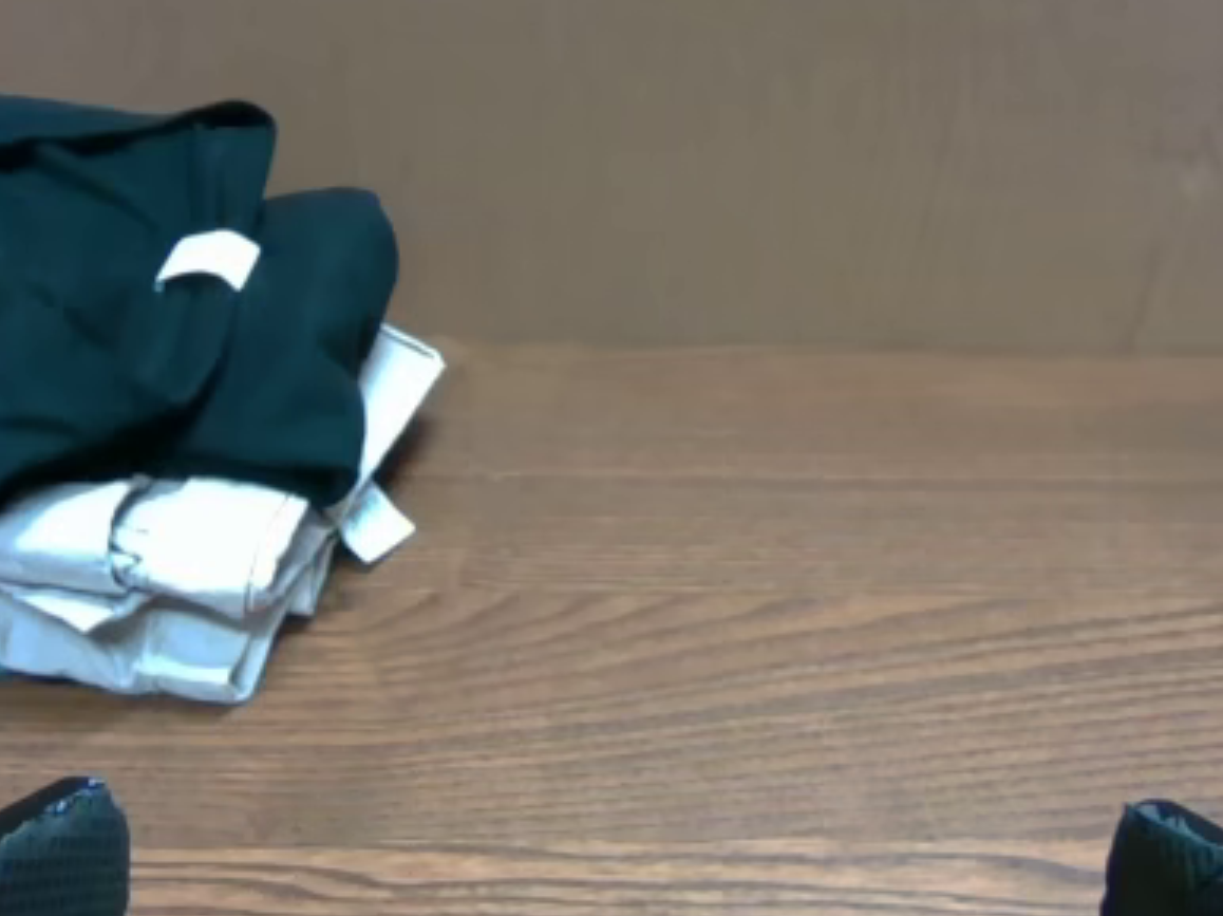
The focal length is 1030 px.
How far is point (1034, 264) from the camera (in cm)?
60.1
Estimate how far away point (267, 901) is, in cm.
27.9
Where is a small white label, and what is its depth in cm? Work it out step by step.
Pixel: (217, 251)
Endpoints: (169, 259), (258, 259)
Apparent size = 258 − 169 = 89 px
Physical size ≈ 3.2 cm
Depth = focal length × physical size ÷ apparent size = 1030 × 3.2 ÷ 89 = 37.0 cm
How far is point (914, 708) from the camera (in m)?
0.354
